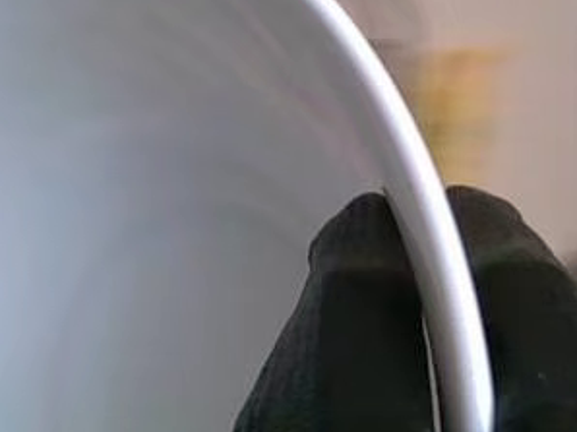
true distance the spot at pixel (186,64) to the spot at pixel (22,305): 6.0 centimetres
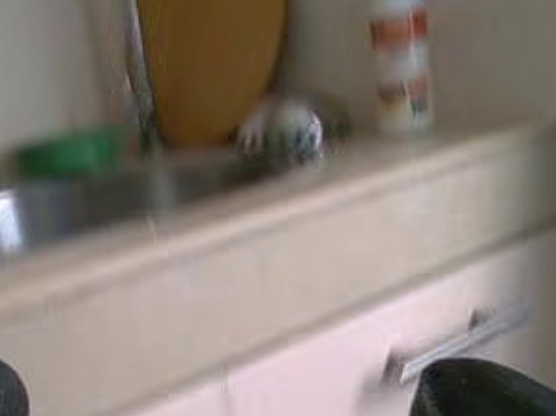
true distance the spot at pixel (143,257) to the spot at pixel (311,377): 15.9 centimetres
